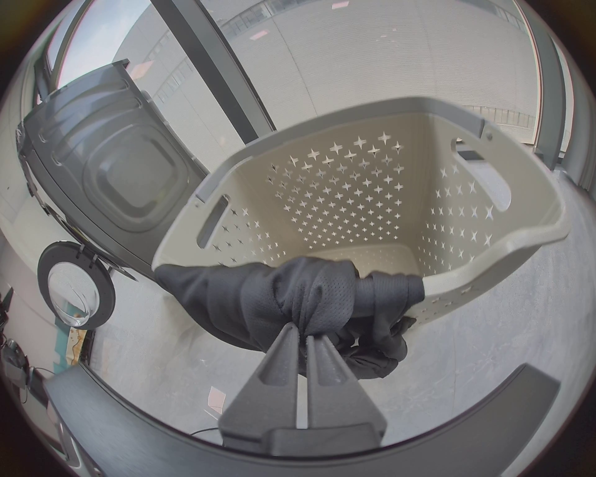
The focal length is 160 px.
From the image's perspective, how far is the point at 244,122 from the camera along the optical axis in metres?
0.469

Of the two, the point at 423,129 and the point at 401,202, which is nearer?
the point at 423,129

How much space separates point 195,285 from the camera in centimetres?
11.1

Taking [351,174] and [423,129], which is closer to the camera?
[423,129]

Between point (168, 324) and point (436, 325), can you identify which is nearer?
point (436, 325)

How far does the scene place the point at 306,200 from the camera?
352 mm

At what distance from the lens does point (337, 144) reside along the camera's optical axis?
0.795 feet

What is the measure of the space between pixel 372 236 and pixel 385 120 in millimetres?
285

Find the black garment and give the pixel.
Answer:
[292, 302]

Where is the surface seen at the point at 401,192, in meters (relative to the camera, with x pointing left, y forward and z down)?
(-0.203, 0.278, -0.091)

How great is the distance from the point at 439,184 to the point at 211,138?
2.872 feet

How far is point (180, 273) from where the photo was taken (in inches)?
4.73

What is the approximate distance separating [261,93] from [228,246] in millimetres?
620

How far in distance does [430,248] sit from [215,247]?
40.3cm

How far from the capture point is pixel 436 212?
223 millimetres

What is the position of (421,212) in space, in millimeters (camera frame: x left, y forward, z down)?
(-249, 275, -52)

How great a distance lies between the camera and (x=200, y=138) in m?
0.644

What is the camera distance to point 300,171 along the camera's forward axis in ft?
0.970
